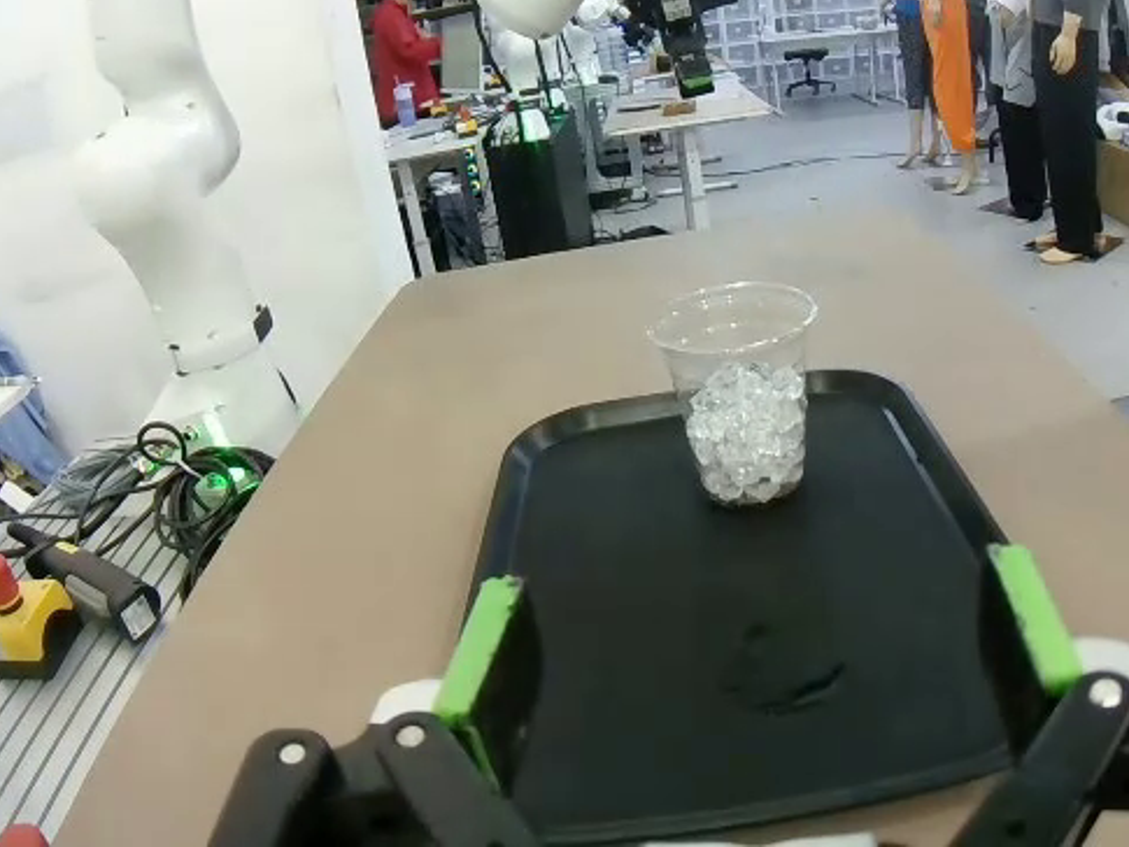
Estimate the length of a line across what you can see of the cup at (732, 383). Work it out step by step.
Physical size ~ 11.6 cm
Opposite edges: (732, 285), (732, 503)
Size in the image = 503 - 285 = 218 px
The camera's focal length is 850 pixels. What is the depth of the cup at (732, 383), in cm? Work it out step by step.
Depth = focal length * physical size / size in the image = 850 * 11.6 / 218 = 45.2 cm
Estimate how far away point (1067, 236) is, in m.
3.105
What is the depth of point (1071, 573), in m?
0.346
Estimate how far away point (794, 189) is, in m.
4.522
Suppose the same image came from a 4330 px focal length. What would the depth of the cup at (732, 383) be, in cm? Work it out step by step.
Depth = focal length * physical size / size in the image = 4330 * 11.6 / 218 = 230.4 cm
